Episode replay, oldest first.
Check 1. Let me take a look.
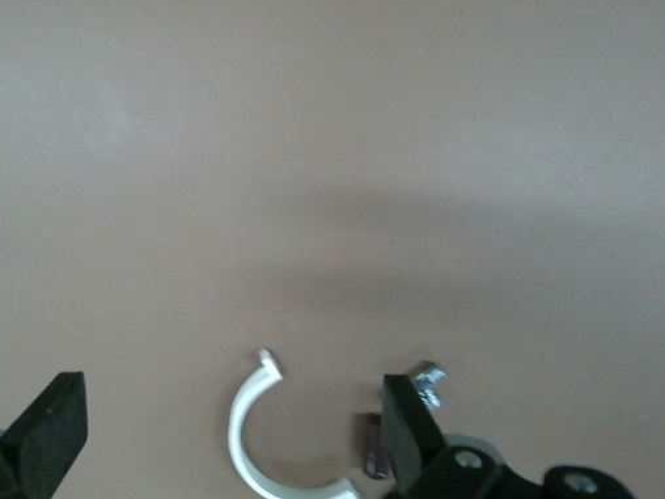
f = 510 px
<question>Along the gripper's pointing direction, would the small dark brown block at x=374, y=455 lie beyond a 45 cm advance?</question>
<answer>No</answer>
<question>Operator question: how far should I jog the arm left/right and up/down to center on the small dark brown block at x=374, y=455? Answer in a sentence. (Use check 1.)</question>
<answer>The move is 12.5 cm right and 22.7 cm down.</answer>
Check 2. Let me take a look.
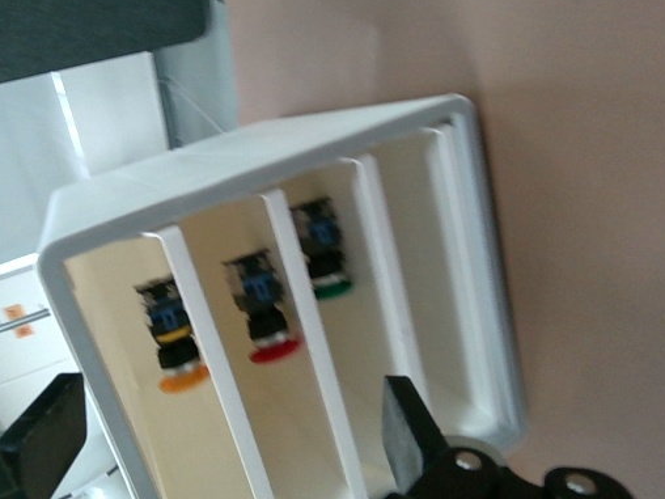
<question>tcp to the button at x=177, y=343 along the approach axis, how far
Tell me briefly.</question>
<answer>Still 18.0 cm.</answer>
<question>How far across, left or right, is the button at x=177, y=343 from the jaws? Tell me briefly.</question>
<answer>5.1 cm left, roughly.</answer>
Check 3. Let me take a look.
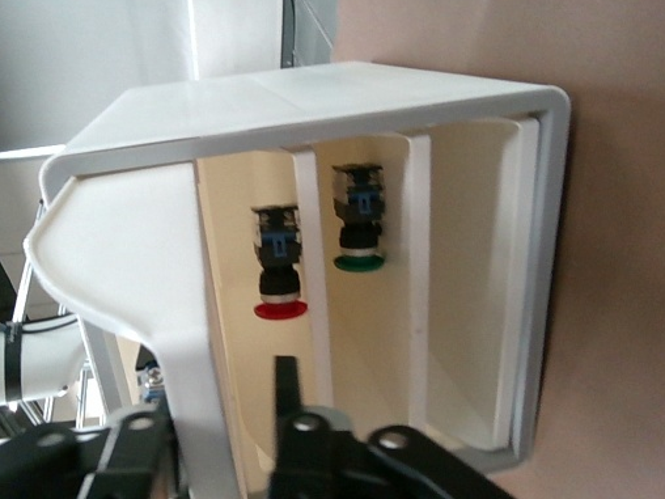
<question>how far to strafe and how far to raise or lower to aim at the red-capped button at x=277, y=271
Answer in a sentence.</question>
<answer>Adjust 1.8 cm right and 0.4 cm up.</answer>
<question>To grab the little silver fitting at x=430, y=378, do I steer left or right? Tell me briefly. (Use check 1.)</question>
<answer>Right.</answer>
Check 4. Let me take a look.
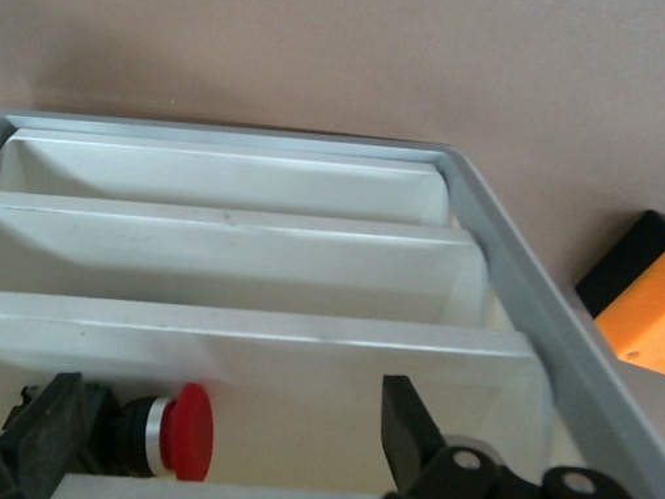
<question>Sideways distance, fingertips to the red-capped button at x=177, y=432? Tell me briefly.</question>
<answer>2.2 cm left, approximately.</answer>
